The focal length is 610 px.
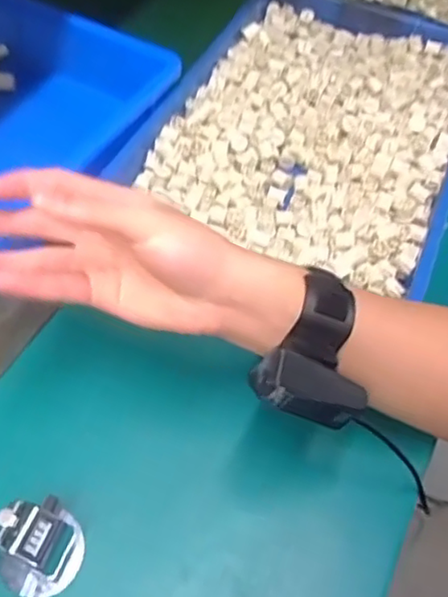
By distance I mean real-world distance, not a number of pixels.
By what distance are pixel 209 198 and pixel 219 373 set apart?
0.18 m

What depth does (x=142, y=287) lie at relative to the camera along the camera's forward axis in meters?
0.38

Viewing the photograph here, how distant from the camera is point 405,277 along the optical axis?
0.50m

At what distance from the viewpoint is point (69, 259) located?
1.269 feet

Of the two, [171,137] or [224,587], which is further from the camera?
[171,137]

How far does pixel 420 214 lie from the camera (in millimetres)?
536

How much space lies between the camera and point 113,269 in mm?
382

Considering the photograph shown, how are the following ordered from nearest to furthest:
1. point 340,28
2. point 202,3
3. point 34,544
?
1. point 34,544
2. point 340,28
3. point 202,3

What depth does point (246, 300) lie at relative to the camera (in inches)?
14.36

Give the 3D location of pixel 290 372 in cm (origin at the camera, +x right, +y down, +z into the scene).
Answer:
(3.7, 4.1, 35.3)

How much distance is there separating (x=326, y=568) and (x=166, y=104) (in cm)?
41.8

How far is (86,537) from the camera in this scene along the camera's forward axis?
0.41 m

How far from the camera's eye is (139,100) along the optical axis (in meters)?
0.58

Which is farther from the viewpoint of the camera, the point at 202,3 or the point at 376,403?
the point at 202,3

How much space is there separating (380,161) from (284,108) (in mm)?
135

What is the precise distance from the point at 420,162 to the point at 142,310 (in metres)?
0.32

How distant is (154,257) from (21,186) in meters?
0.11

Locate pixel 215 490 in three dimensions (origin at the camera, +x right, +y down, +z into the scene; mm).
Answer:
(-7, 129, 425)

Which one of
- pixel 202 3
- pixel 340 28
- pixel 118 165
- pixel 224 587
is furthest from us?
pixel 202 3

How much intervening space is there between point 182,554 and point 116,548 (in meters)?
0.04

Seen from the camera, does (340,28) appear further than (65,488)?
Yes

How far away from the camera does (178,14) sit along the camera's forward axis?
2.951 ft

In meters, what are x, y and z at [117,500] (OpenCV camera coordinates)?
(-0.072, 0.134, 0.416)
